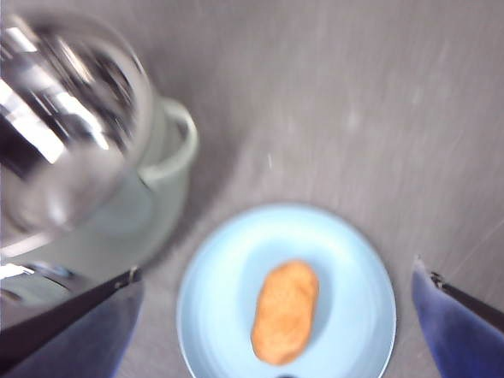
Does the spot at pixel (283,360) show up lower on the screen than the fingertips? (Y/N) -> Y.
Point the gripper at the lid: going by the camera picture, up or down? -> up
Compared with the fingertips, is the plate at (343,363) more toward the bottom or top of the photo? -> Bottom.
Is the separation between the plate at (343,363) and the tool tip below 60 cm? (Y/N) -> Y.
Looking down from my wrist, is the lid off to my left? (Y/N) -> Y.
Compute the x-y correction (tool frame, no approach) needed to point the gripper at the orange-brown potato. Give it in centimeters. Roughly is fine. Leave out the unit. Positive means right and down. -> [1, 12]
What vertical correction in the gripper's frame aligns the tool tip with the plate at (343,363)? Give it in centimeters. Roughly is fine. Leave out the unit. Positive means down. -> 19
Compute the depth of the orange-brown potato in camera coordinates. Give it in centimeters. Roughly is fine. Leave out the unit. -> 32
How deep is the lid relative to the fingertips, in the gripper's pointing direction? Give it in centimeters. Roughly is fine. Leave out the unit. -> 30
